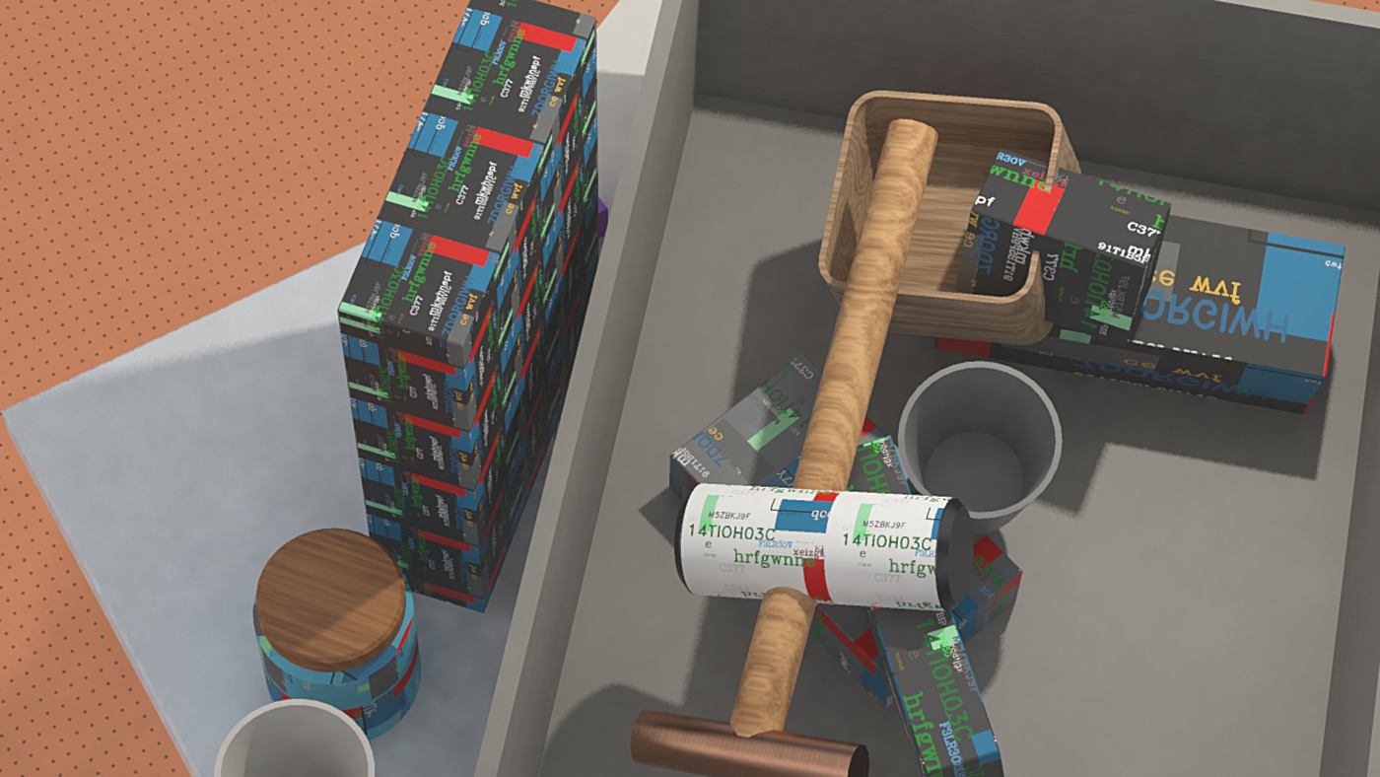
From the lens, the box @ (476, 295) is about 1.56m away.
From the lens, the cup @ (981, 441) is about 1.78m away.
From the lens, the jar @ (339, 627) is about 1.68m away.
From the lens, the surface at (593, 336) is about 1.68m away.
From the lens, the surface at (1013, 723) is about 1.77m away.
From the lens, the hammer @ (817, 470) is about 1.67m away.
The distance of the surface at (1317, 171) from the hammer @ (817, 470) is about 0.38m.
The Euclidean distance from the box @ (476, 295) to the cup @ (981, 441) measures 0.34m.
